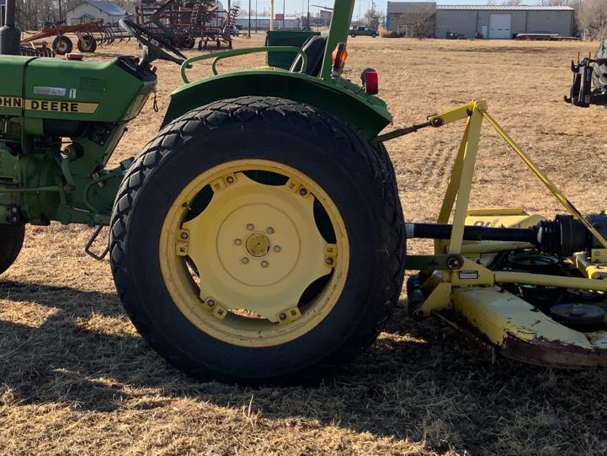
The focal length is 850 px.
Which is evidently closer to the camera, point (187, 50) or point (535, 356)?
point (535, 356)

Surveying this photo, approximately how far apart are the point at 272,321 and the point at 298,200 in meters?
0.52

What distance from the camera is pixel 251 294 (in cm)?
360

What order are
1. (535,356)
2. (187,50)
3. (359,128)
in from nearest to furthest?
(535,356) < (359,128) < (187,50)

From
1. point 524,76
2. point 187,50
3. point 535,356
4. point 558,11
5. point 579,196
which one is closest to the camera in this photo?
point 535,356

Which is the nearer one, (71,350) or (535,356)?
(535,356)

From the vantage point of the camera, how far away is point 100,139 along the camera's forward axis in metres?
4.30

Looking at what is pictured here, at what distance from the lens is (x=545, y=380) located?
3.72m

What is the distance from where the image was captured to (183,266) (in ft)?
11.8

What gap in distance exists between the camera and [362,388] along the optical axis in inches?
142

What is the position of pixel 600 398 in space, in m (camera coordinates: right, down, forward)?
(1.21, 0.69, 3.61)

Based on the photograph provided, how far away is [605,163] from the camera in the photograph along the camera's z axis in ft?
30.3

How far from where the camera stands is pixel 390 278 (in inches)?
133

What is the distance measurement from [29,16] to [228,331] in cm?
4983

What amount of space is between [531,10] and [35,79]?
77578 mm

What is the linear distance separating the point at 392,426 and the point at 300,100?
1421 mm

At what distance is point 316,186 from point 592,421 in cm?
140

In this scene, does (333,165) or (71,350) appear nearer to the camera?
(333,165)

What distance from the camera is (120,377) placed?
3.71 m

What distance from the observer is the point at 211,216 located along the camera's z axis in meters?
3.56

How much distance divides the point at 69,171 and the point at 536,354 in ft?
7.88

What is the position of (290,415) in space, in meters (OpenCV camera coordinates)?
(-0.06, 0.73, 3.35)

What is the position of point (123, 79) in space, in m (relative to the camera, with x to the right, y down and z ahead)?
(-0.89, -0.73, 4.10)
